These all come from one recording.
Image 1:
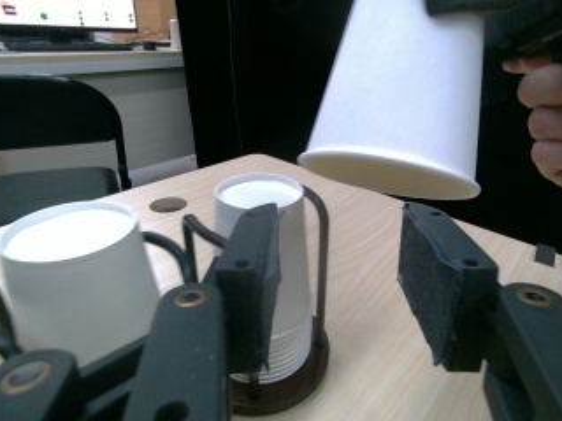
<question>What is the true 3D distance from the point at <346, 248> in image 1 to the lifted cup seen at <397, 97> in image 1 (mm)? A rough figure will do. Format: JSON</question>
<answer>{"estimate_mm": 311}</answer>
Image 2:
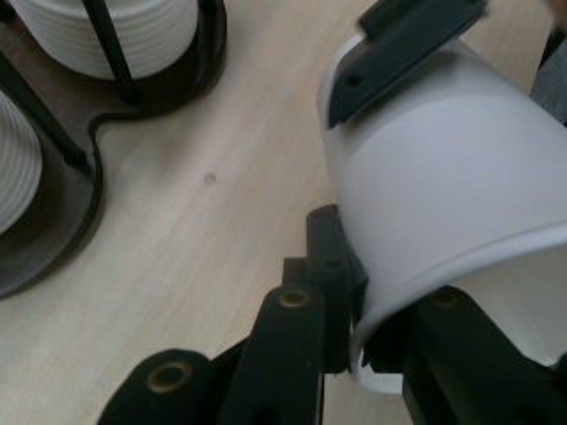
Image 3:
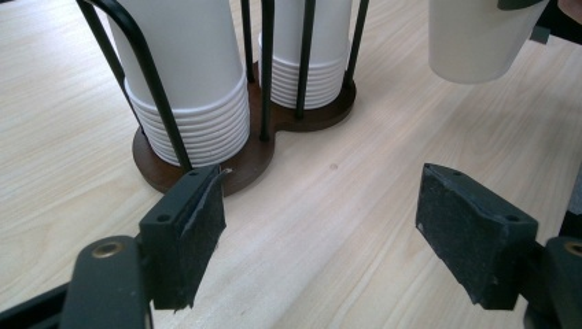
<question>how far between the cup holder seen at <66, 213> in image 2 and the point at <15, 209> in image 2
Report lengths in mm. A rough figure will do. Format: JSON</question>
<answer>{"estimate_mm": 18}</answer>
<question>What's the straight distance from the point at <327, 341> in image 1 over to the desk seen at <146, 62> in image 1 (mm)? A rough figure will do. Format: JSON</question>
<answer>{"estimate_mm": 1664}</answer>
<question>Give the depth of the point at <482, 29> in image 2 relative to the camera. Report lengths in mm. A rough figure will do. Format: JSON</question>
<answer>{"estimate_mm": 249}</answer>
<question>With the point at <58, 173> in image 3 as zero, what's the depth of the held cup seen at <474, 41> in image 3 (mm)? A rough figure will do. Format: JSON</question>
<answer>{"estimate_mm": -29}</answer>
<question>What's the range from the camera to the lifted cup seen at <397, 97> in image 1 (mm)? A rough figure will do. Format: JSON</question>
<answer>{"estimate_mm": 144}</answer>
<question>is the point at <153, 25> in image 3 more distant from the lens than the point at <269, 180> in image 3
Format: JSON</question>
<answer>{"estimate": false}</answer>
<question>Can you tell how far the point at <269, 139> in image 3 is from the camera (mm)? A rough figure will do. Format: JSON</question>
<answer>{"estimate_mm": 233}</answer>
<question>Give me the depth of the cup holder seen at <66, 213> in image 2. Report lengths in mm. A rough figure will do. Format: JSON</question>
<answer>{"estimate_mm": 169}</answer>
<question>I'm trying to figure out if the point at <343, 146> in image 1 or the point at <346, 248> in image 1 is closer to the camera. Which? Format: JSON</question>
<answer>{"estimate": "point at <343, 146> in image 1"}</answer>
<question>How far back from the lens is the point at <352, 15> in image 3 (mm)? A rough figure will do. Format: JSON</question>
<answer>{"estimate_mm": 400}</answer>
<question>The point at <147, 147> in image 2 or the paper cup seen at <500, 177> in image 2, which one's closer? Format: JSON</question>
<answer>{"estimate": "paper cup seen at <500, 177> in image 2"}</answer>
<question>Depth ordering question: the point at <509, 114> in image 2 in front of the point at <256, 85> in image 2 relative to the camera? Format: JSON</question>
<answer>{"estimate": true}</answer>
